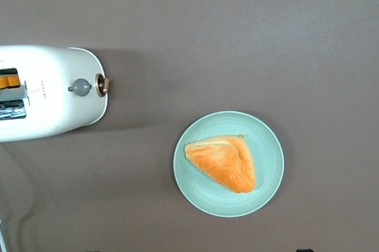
What move in the gripper's own frame would carry the fingertips to the toaster button at column 80, row 87 in centimeters? A rough figure will do. Say it as you would aloud.
left: nineteen centimetres; up: eight centimetres; forward: thirty-one centimetres

